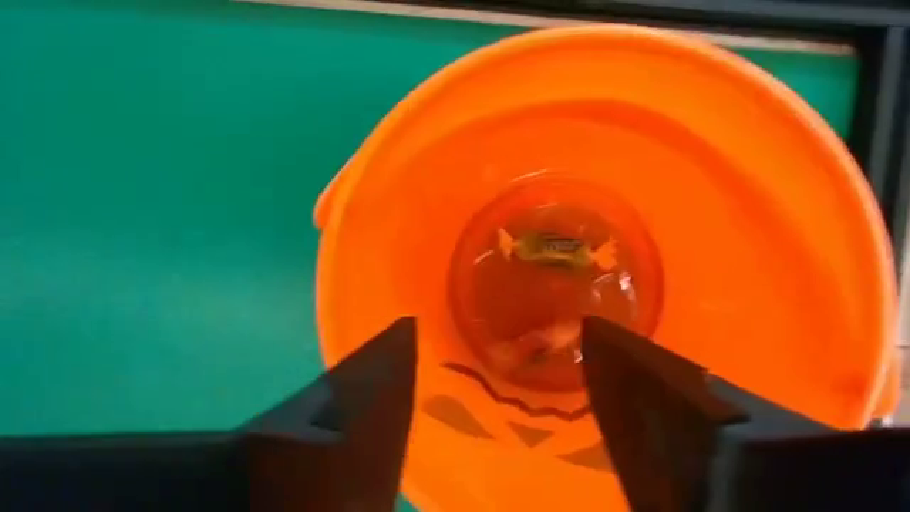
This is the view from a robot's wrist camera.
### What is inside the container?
A small wrapped candy

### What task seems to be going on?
The gripper seems to be putting candy into a bucket or taking it out.

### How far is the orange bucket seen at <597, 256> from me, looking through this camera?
232 millimeters

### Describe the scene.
A bright orange bucket with dark face-like markings sits on a green surface, seen from above. A small wrapped candy with twisted orange ends lies at the bottom of it. Dark gripper fingers reach in from the lower edge of the view.

